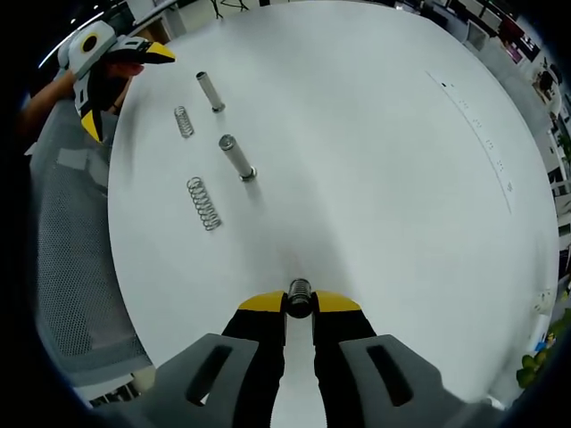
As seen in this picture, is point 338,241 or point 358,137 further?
point 358,137

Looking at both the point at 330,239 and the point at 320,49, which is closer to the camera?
the point at 330,239

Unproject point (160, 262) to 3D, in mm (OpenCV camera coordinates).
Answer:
(-135, 53, 154)

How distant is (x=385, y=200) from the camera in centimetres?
16.0

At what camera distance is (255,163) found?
0.566ft

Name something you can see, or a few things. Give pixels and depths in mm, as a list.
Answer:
- table (357, 178): 166 mm

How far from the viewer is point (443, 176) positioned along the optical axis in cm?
16.4

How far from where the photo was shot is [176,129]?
19.0 centimetres

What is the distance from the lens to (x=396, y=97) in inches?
7.52

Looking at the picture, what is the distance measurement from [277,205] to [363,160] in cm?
9.4

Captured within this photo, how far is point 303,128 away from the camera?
18.0 centimetres

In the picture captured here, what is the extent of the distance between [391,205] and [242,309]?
149 millimetres

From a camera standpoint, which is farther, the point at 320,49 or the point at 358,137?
the point at 320,49

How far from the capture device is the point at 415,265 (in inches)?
5.72

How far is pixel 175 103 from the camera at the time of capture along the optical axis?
0.666ft

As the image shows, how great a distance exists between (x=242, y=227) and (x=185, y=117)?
165 millimetres

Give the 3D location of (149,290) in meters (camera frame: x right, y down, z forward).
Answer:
(-0.154, 0.085, 0.148)

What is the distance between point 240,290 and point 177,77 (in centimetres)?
34.6
